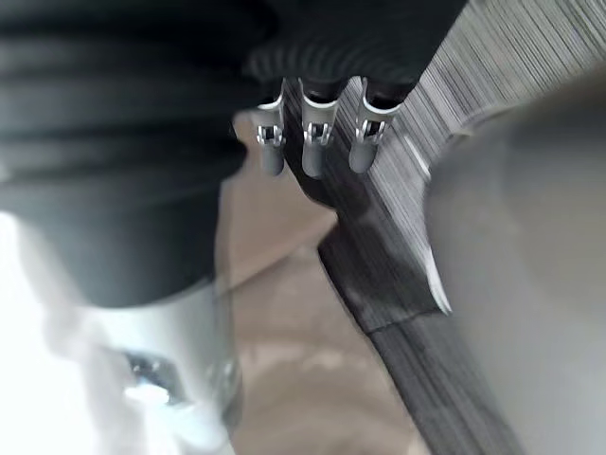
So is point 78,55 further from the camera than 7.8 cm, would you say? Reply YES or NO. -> NO
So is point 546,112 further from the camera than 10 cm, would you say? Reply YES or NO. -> YES
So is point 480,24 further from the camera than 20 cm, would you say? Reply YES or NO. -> YES
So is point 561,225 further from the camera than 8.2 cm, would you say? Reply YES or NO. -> YES
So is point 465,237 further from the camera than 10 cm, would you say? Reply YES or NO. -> YES
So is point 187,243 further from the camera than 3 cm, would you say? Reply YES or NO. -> YES
